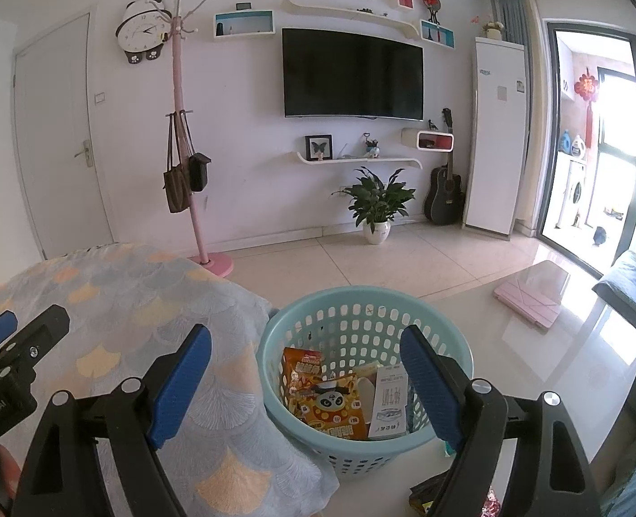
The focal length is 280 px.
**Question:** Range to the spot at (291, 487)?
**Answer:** Maybe 6.1 inches.

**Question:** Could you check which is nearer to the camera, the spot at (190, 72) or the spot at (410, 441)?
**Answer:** Looks like the spot at (410, 441).

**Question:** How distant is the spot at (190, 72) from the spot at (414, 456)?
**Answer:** About 78.4 inches, straight-line.

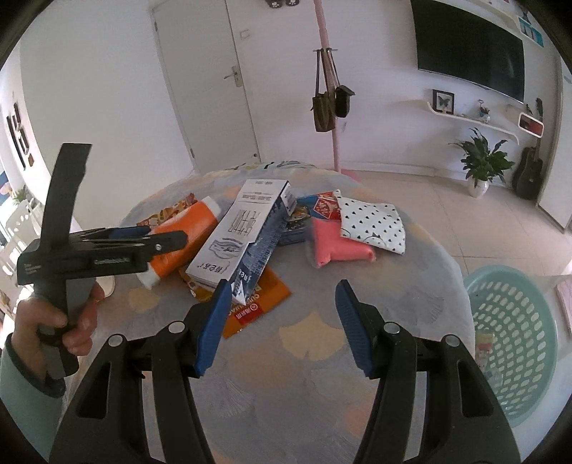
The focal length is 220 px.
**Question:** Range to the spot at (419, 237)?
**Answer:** Maybe 8.9 inches.

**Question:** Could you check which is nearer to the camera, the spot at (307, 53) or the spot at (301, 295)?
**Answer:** Looks like the spot at (301, 295).

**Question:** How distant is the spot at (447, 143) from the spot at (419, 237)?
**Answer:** About 68.2 inches, straight-line.

